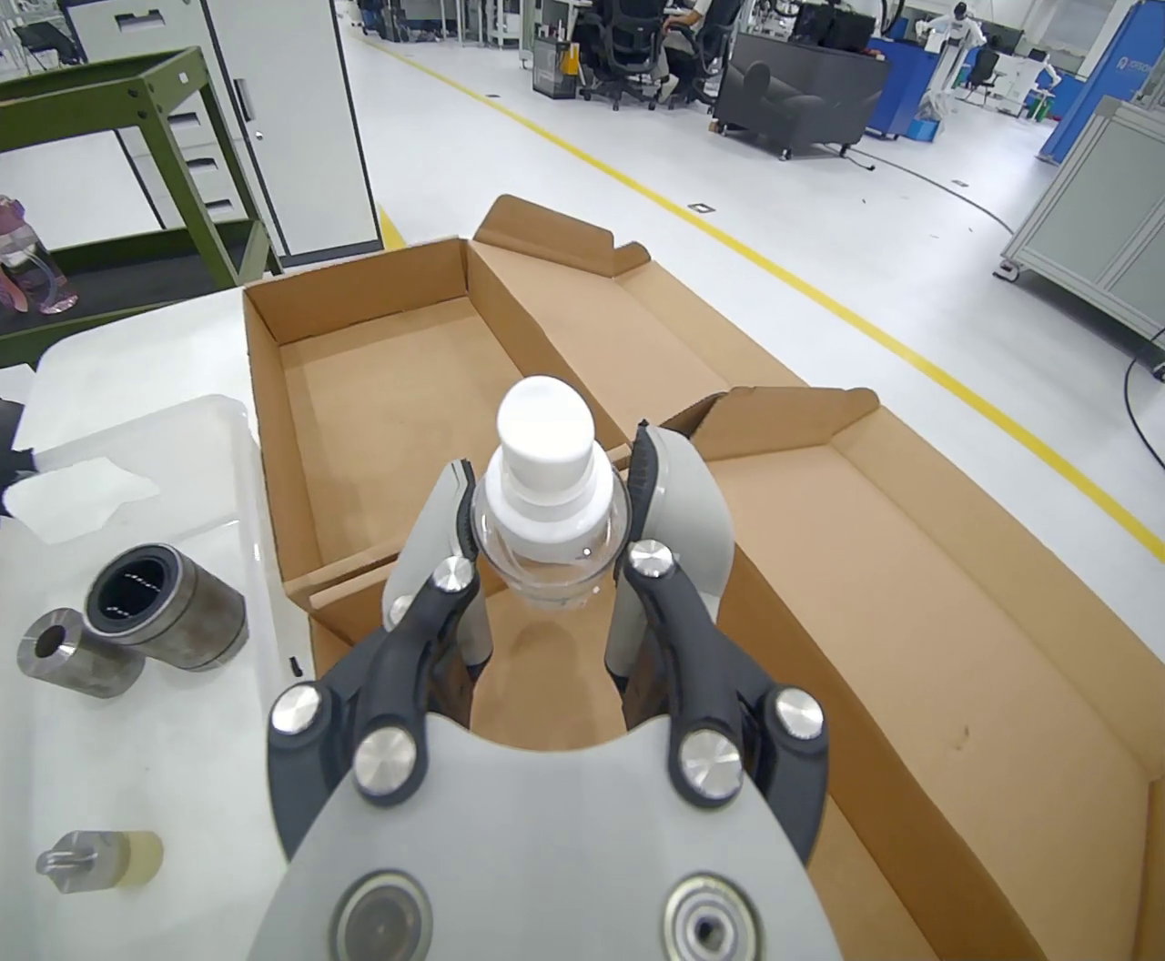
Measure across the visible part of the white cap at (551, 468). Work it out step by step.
Real size ≈ 3.9 cm
Edges: (533, 559), (569, 386)
Apparent size = √((569 − 533)² + (559 − 386)²) = 177 px
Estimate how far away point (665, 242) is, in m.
1.94
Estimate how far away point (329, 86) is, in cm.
142.2
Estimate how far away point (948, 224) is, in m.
2.45
